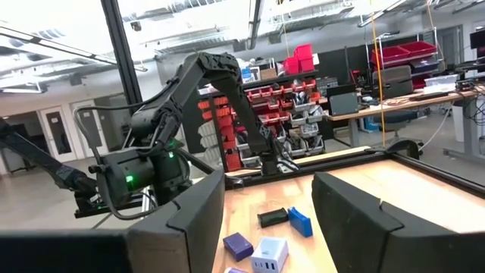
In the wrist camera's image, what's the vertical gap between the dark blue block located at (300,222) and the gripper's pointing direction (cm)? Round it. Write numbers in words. twenty-six centimetres down
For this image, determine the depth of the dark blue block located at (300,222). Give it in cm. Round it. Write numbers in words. forty-six centimetres
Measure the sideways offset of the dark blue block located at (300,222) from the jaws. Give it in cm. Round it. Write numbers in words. ten centimetres to the right
